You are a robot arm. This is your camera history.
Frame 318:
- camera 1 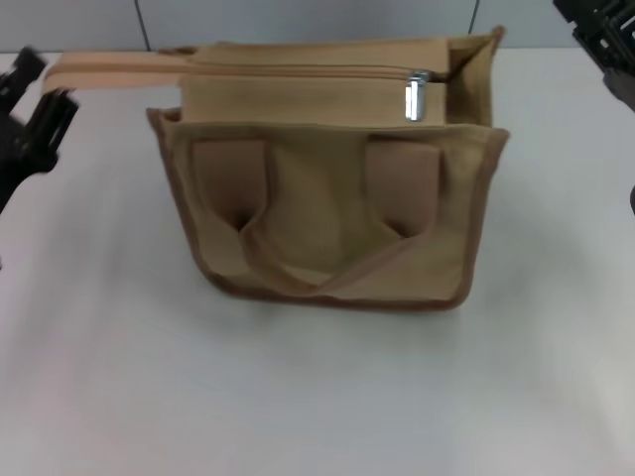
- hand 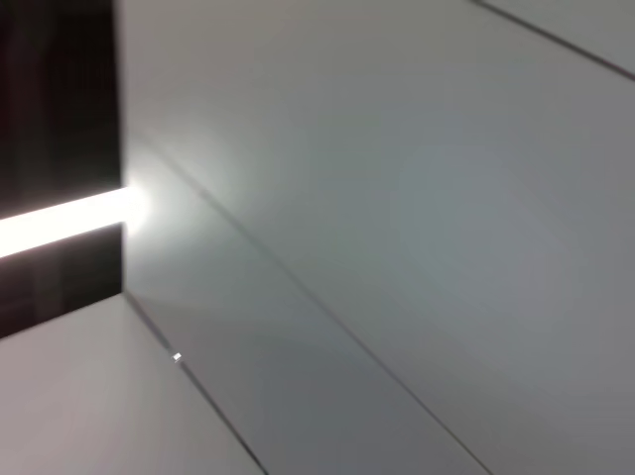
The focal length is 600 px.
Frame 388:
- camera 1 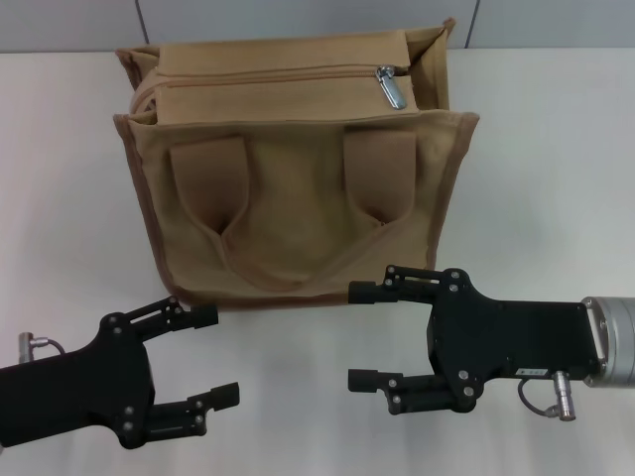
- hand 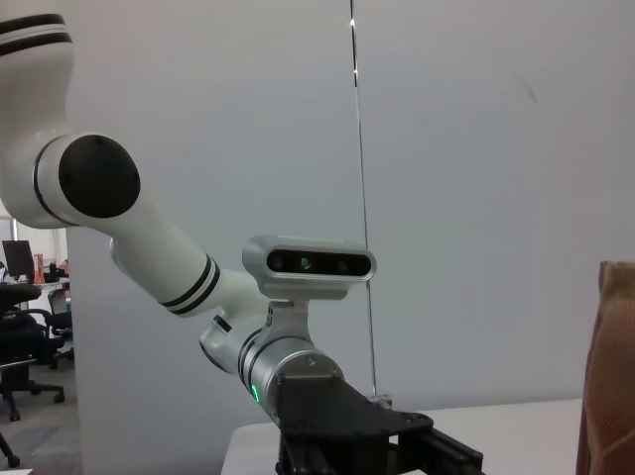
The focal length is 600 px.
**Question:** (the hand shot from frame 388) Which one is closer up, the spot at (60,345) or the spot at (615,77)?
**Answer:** The spot at (615,77)

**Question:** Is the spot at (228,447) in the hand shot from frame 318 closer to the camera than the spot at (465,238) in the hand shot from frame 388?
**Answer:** No

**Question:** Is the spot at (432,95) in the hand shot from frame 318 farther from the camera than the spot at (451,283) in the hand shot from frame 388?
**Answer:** No

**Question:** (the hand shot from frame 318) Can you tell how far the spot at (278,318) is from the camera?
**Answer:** About 30.9 inches

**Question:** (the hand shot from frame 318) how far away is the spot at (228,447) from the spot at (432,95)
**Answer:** About 29.1 inches

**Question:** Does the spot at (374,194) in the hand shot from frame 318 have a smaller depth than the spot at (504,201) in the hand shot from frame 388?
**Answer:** Yes

